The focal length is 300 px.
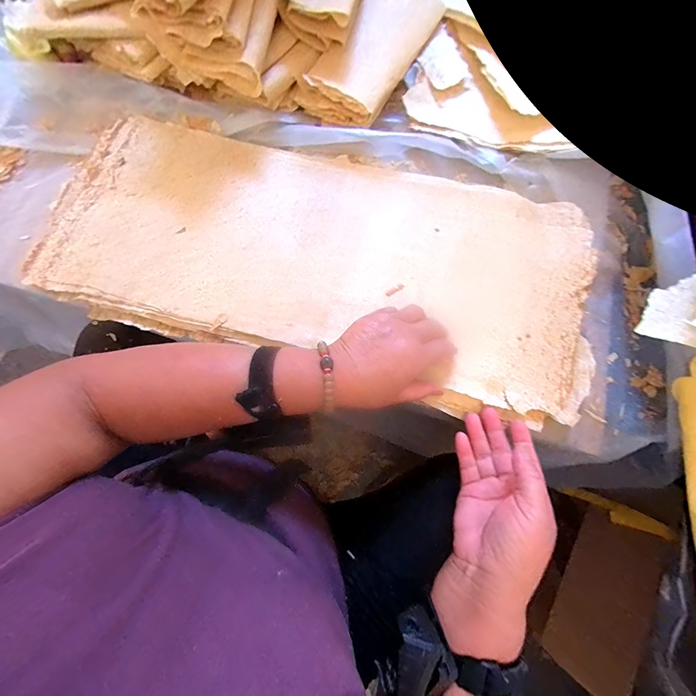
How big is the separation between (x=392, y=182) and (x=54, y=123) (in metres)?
0.51

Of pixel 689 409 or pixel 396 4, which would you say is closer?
pixel 689 409

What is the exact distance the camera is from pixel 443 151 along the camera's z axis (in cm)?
42.4

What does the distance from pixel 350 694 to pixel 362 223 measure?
44.8cm

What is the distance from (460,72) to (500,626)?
0.68 m

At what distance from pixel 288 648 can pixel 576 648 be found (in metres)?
0.69

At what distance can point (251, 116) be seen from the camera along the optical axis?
0.43 meters

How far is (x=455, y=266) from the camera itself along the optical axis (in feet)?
1.29

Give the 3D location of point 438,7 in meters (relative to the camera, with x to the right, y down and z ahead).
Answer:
(0.141, -0.529, 0.468)

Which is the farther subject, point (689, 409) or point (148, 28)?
point (148, 28)

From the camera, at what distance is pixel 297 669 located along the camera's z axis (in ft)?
0.61

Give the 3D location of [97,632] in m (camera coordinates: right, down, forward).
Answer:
(-0.126, 0.143, 0.152)

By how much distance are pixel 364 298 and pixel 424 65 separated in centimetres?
38.8

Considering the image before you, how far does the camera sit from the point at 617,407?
383 millimetres

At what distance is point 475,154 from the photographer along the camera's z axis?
1.402 feet

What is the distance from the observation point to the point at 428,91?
17.80 inches

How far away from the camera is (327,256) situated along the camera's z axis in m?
0.40

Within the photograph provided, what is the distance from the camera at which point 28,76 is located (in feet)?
1.40

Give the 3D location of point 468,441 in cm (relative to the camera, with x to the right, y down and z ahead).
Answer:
(13.0, 10.1, 32.6)

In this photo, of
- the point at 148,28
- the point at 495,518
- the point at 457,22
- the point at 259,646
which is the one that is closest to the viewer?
the point at 259,646

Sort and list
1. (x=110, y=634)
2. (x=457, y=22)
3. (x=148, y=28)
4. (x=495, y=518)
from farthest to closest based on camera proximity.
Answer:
(x=457, y=22)
(x=148, y=28)
(x=495, y=518)
(x=110, y=634)

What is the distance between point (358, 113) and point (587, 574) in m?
0.93

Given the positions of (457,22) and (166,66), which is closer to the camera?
(166,66)
